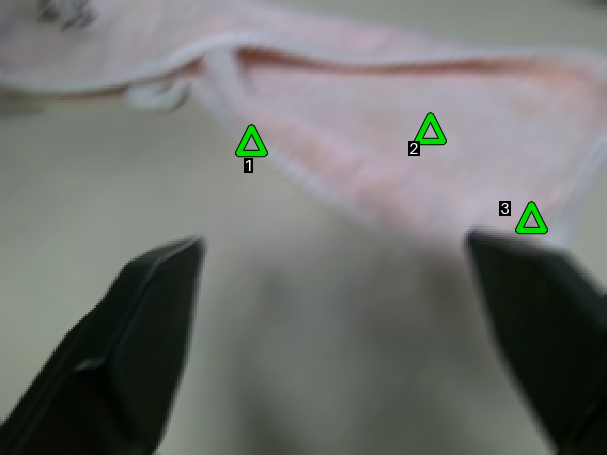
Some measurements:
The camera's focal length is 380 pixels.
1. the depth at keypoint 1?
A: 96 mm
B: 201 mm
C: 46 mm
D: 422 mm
B: 201 mm
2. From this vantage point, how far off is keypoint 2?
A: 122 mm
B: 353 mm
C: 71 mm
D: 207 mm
D: 207 mm
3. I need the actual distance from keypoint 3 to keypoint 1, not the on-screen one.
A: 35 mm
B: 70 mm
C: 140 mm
C: 140 mm
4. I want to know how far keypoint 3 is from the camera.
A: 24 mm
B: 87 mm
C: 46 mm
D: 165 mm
D: 165 mm
